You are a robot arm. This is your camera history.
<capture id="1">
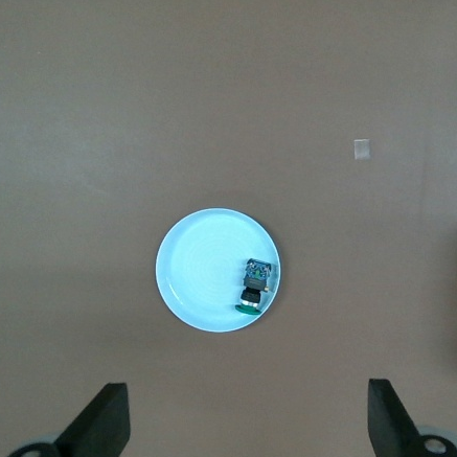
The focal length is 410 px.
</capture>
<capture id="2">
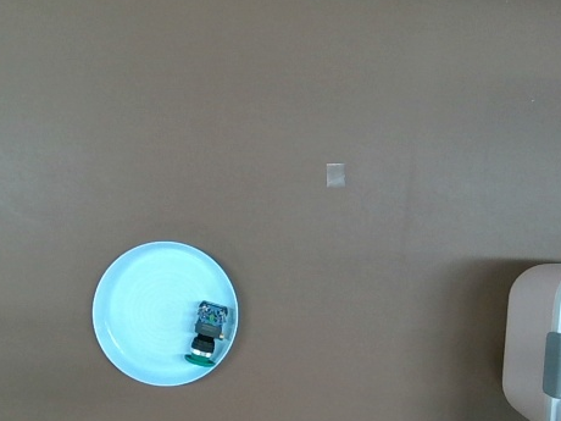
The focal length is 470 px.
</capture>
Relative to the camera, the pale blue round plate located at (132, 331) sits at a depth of 61.3 cm.
